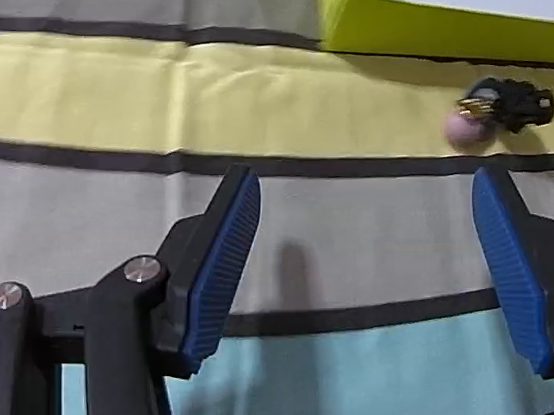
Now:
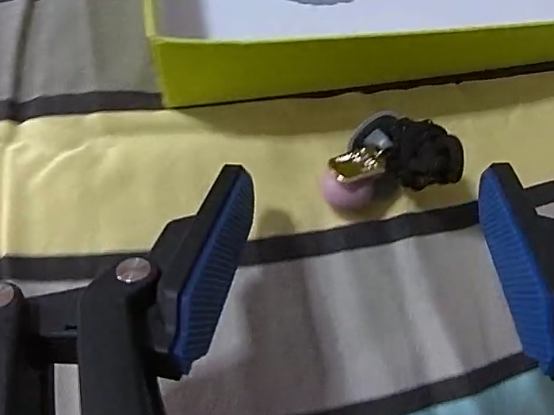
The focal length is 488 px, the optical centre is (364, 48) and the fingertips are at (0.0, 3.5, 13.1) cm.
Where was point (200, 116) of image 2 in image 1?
[351, 60]
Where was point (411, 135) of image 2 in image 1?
[515, 90]
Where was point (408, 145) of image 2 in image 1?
[513, 97]
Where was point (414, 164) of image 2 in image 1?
[519, 108]
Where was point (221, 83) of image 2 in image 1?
[374, 37]
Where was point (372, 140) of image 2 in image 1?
[481, 94]
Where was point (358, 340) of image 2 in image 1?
[464, 244]
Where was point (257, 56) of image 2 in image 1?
[415, 16]
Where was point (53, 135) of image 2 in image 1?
[225, 58]
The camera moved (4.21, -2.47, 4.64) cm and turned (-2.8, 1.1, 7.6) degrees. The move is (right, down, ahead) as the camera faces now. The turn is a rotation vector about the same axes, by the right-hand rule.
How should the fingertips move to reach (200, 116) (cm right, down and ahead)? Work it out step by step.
Same point in image 1: (351, 60)
Lens distortion: small
With the camera's turn undone = (351, 60) rotated by (2.8, -1.1, -7.6) degrees = (342, 38)
Disparity in x = 342 - 200 = 142 px
Pixels from centre = 342 - 364 = -22 px
Depth = (focal length * move right - pixels from centre * move ahead) / disparity = (488 * 4.21 - (-22) * 4.64) / 142 = (2054.48 - (-102.08)) / 142 = 2156.56 / 142 = 15.2 cm
Right of the camera: about -5.3 cm
Down from the camera: about 2.2 cm
From the fingertips = (right, down, depth) - fingertips = (-5.3, 2.2, 15.2) - (0.0, 3.5, 13.1) = (-5.3, -1.3, 2.1) cm
If I closed now, would that point be between the fingertips? no
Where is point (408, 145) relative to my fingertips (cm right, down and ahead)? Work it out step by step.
Same point in image 1: (513, 97)
Lens distortion: small
With the camera's turn undone = (513, 97) rotated by (2.8, -1.1, -7.6) degrees = (506, 54)
Disparity in x = 506 - 408 = 98 px
Pixels from centre = 506 - 364 = 142 px
Depth = (focal length * move right - pixels from centre * move ahead) / disparity = (488 * 4.21 - 142 * 4.64) / 98 = (2054.48 - 658.88) / 98 = 1395.6 / 98 = 14.2 cm
Right of the camera = (x - centre x) * depth / focal length = (408 - 364) * 14.2 / 488 = 1.3 cm
Down from the camera = (y - centre y) * depth / focal length = (145 - 48) * 14.2 / 488 = 2.8 cm
From the fingertips = (right, down, depth) - fingertips = (1.3, 2.8, 14.2) - (0.0, 3.5, 13.1) = (1.3, -0.7, 1.1) cm
If I closed now, would that point be between the fingertips? maybe
